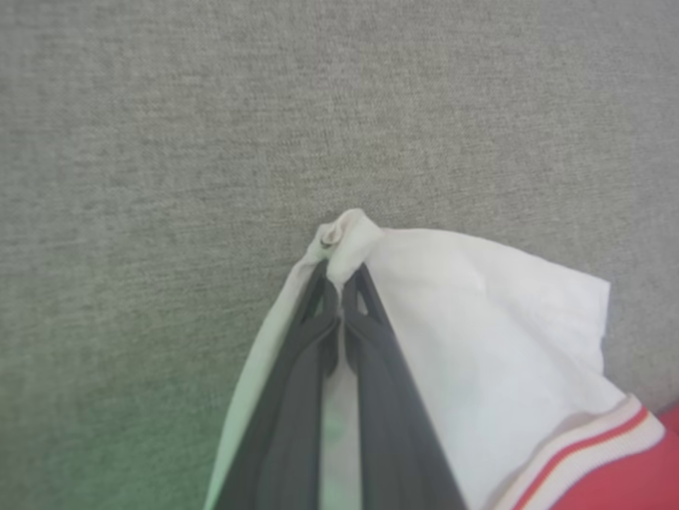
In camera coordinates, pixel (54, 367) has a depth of 3.6 inches.
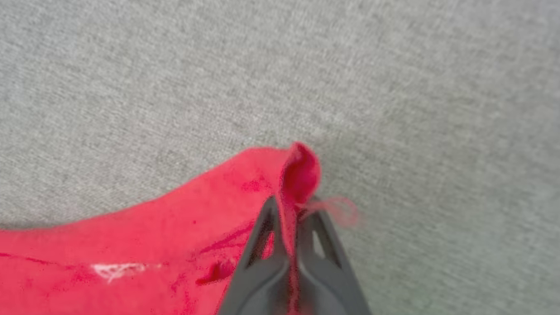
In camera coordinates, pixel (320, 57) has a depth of 5.4 inches.
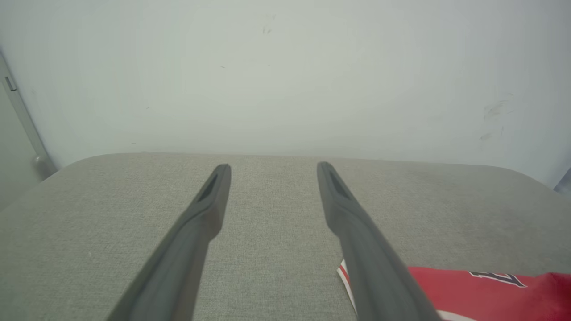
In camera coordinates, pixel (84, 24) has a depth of 19.4 inches.
